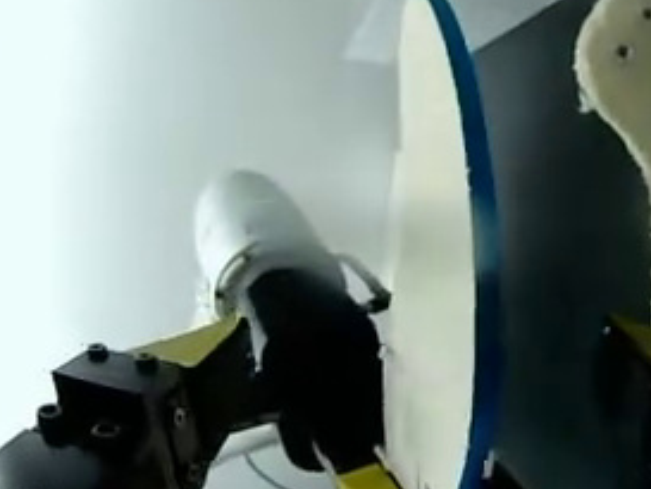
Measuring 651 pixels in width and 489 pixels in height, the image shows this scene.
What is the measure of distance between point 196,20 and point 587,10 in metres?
1.383

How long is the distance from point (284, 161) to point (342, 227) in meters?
0.271

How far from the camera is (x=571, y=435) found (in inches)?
11.83

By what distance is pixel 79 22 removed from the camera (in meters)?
1.414

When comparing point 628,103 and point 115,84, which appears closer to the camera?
point 628,103

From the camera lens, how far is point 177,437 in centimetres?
8.7

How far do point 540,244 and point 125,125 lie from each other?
141.5 centimetres

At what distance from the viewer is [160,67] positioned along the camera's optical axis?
145.3cm

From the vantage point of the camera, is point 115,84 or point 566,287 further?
point 115,84

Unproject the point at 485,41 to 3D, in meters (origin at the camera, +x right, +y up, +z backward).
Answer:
(0.171, 0.220, -0.497)

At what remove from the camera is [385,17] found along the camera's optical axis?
0.479 meters

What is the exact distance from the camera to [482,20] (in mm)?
437

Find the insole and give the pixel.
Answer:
[439,203]

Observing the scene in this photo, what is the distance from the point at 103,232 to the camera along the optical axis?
152.9cm

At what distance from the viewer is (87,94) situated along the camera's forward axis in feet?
4.771

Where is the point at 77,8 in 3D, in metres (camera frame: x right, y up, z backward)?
(-0.866, 0.717, -1.404)

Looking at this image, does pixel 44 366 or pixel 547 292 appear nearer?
pixel 547 292

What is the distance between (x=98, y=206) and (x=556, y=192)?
4.855 ft
